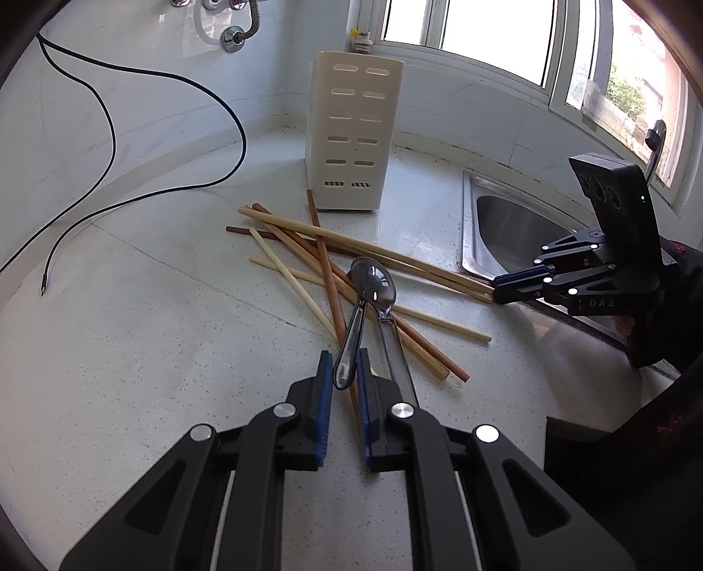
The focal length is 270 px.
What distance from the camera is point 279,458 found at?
2.52 inches

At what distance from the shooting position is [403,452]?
0.213 ft

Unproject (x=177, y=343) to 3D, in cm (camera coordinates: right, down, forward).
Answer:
(-11.0, 3.2, 14.8)

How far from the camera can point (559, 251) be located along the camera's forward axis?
0.194m

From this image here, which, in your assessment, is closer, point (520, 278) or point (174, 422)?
point (174, 422)

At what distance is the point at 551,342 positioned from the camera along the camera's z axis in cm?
18.4

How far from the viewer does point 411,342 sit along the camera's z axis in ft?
0.531

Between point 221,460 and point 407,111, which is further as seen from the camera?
point 407,111

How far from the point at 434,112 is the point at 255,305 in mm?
586

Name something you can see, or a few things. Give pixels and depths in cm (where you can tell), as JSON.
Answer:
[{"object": "window", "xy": [483, 26]}, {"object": "tap", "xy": [654, 136]}, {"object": "cream utensil holder", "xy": [351, 131], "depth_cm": 21.6}]

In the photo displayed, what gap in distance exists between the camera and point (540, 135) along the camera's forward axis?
0.412 m

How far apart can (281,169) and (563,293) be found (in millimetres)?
384

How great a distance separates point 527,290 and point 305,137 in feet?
1.792

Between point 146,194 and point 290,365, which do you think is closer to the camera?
point 290,365

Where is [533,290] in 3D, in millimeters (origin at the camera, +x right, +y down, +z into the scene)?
(146, -3, 176)

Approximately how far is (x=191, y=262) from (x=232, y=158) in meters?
0.298

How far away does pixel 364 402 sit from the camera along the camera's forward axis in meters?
0.084

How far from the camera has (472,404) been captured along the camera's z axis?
0.142 metres
